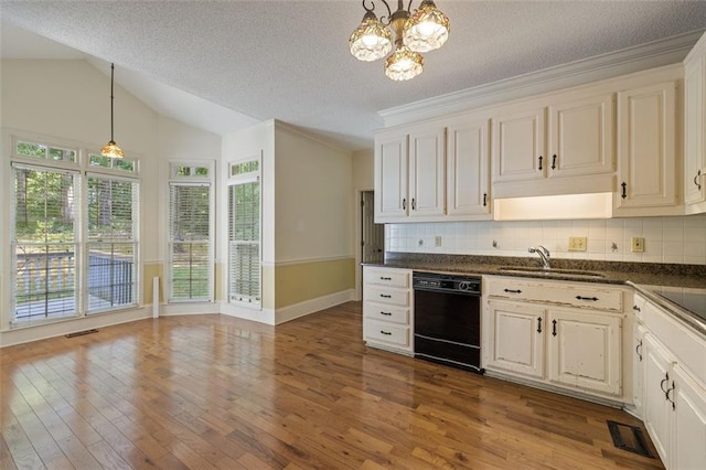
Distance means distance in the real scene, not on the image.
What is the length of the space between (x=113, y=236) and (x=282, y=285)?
2.55 metres

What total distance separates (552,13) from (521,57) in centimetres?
57

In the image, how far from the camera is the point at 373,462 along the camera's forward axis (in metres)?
1.74

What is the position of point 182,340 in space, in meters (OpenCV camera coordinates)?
(-2.08, 1.28, 3.80)

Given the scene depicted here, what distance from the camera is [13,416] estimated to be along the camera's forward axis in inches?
86.9

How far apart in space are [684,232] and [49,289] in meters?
6.64

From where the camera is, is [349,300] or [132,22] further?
[349,300]

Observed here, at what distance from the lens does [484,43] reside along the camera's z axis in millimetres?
2494

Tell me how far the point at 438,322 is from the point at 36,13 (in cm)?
395

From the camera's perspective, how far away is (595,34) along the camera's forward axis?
238 centimetres

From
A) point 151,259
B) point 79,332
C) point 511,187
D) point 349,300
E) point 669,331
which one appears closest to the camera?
point 669,331

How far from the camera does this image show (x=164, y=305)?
196 inches

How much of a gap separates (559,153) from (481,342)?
1772 millimetres

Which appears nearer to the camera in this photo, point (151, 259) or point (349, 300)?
point (151, 259)

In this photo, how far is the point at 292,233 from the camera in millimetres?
4805

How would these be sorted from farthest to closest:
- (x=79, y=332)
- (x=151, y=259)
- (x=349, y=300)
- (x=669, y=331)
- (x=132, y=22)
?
1. (x=349, y=300)
2. (x=151, y=259)
3. (x=79, y=332)
4. (x=132, y=22)
5. (x=669, y=331)

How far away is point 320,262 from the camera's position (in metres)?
5.36

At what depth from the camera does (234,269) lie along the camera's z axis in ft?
16.4

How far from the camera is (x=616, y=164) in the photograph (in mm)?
2461

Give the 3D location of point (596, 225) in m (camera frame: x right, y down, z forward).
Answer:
(2.18, -0.08, 2.80)

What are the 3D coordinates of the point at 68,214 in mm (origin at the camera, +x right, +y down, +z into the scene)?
(-3725, -268, 4094)

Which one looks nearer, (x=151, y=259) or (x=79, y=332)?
(x=79, y=332)

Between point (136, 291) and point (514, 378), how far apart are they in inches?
203
